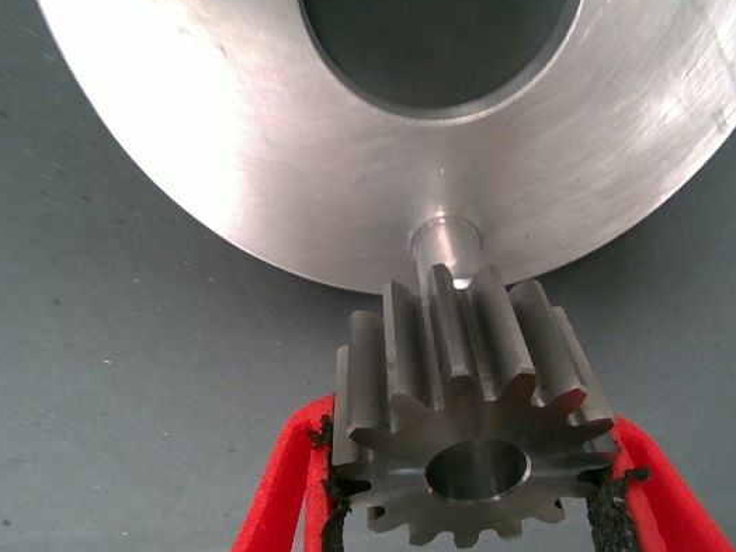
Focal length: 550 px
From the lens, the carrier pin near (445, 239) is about 11.6cm away.
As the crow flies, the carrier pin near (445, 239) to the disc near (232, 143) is 4.7cm.
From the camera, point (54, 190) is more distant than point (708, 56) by 2.0cm.
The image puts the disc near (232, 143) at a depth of 11.1cm.
